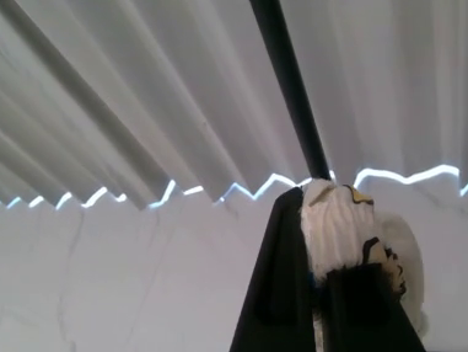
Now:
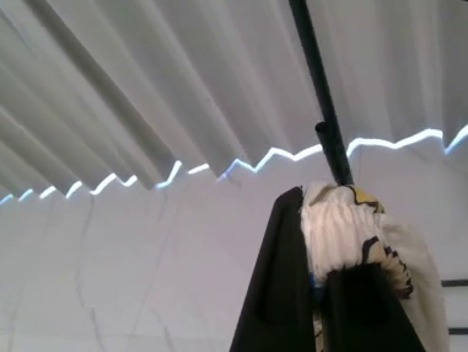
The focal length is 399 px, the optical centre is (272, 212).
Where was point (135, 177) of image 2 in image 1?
[126, 196]
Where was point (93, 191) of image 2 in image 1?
[84, 204]
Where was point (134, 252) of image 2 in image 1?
[121, 280]
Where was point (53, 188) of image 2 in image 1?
[41, 199]
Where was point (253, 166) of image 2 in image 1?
[252, 193]
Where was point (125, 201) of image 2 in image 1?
[117, 218]
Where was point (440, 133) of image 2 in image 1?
[456, 171]
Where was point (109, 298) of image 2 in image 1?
[92, 330]
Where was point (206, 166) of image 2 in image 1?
[202, 189]
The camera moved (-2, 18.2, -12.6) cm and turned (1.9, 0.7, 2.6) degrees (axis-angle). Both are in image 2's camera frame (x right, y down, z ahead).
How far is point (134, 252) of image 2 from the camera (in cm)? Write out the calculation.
In image 1: (121, 280)
Lens distortion: small
With the camera's turn undone = (121, 280) rotated by (-1.9, -0.7, -2.6) degrees = (118, 301)
Disparity in y = 301 − 252 = 49 px
Pixels from centre = 301 − 212 = 89 px
Depth = (focal length × move down − pixels from centre × move ahead) ÷ disparity = (399 × 18.2 − 89 × (-12.6)) ÷ 49 = (7261.8 − (-1121.4)) ÷ 49 = 8383.2 ÷ 49 = 171.1 cm
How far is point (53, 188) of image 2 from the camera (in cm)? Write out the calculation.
In image 1: (41, 199)
Lens distortion: small
With the camera's turn undone = (41, 199) rotated by (-1.9, -0.7, -2.6) degrees = (34, 223)
Disparity in y = 223 − 188 = 35 px
Pixels from centre = 223 − 212 = 11 px
Depth = (focal length × move down − pixels from centre × move ahead) ÷ disparity = (399 × 18.2 − 11 × (-12.6)) ÷ 35 = (7261.8 − (-138.6)) ÷ 35 = 7400.4 ÷ 35 = 211.4 cm
